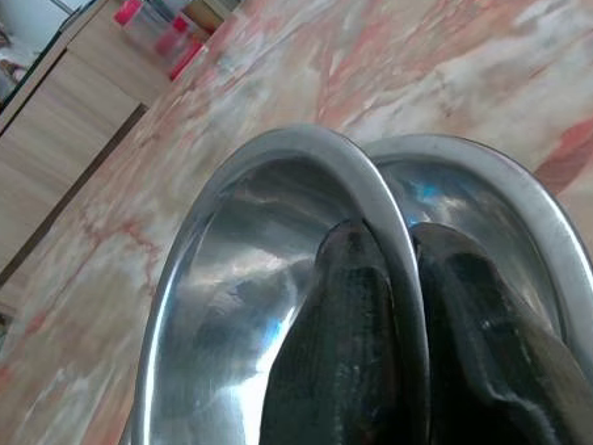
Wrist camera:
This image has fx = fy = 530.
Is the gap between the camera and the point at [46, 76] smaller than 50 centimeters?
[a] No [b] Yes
a
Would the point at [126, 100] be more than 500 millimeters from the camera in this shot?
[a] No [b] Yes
b
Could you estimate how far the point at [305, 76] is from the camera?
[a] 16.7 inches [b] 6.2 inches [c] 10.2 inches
a
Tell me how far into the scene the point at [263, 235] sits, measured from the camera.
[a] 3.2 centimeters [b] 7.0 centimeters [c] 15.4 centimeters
c
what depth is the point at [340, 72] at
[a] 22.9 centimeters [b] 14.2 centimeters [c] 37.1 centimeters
c
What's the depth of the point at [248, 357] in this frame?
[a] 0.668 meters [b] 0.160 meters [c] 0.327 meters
b
